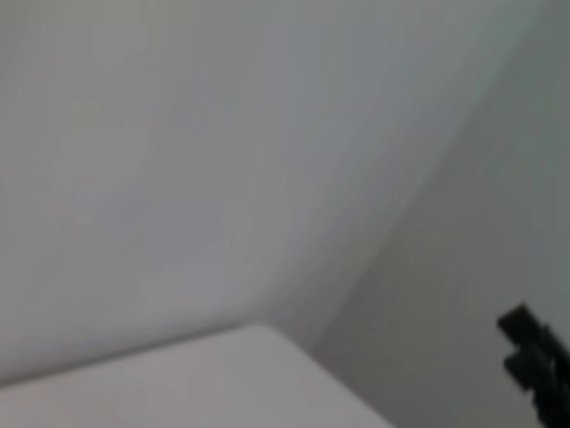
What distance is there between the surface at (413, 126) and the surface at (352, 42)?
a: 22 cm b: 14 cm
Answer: a
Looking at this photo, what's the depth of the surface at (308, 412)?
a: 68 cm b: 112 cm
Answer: a
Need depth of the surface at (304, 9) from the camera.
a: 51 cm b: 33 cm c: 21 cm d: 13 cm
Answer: a
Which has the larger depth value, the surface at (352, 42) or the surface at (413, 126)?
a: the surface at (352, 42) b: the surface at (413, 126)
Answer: b
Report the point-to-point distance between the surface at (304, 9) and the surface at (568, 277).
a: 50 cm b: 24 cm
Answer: a
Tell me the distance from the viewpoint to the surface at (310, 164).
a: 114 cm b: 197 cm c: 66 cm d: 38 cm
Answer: c
